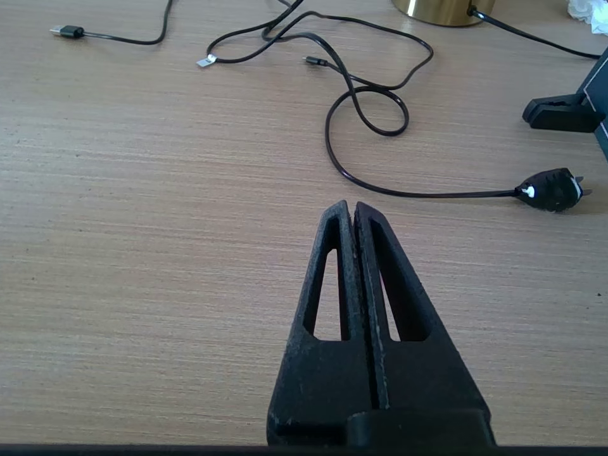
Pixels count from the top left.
The distance between the lens and the small black plug at (x=552, y=189) is 28.3 cm.
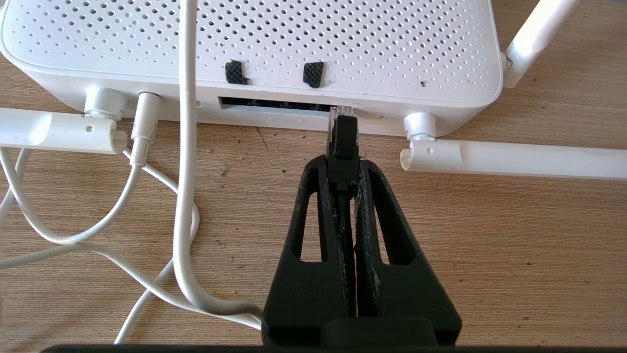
The distance between the lens and point (x=388, y=311) is 7.1 cm.
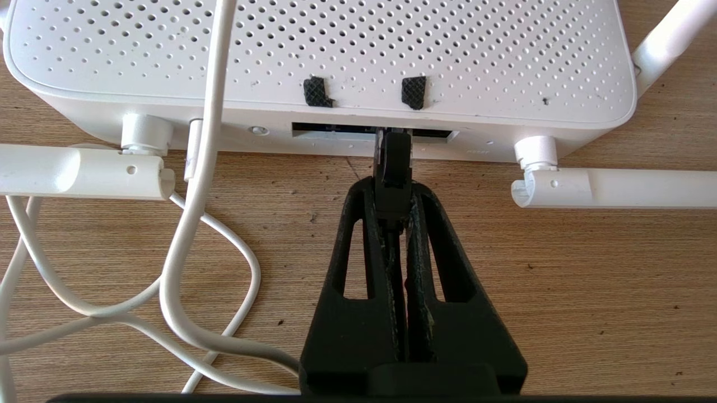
The distance between the lens and point (x=624, y=385) is 14.1 cm.
